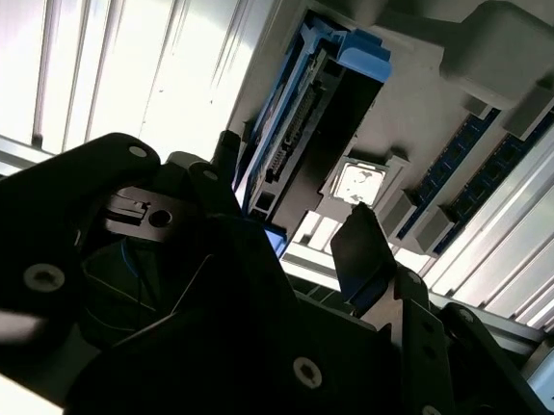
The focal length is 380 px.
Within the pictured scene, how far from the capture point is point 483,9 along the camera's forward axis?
132 millimetres

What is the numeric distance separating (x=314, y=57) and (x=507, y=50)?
0.217 feet

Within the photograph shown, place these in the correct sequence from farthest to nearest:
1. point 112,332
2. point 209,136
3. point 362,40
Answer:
1. point 112,332
2. point 209,136
3. point 362,40

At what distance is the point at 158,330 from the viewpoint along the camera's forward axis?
68 mm

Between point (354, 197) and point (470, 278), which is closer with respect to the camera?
point (354, 197)

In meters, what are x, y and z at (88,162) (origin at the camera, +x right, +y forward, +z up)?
(-0.045, 0.089, 0.011)

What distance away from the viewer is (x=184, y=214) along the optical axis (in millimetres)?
103

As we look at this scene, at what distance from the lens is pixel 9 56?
0.876 ft

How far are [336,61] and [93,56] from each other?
220 millimetres

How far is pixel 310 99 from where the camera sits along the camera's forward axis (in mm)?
133

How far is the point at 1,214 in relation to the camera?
0.07 m

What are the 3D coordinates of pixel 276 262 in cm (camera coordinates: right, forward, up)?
(0.0, 8.7, -1.2)

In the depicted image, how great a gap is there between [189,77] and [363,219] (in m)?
0.19

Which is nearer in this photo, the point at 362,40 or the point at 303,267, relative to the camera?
the point at 362,40

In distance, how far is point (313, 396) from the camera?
61 millimetres

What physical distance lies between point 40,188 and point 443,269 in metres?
0.36

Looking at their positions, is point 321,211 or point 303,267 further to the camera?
point 303,267

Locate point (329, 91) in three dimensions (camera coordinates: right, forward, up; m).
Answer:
(0.018, 0.130, 0.039)

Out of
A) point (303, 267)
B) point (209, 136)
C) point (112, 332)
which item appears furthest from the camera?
point (112, 332)

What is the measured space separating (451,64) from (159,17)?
20.0 centimetres

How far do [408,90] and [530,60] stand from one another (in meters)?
0.15

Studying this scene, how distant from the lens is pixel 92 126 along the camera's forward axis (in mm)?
295

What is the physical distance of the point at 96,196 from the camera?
83 mm
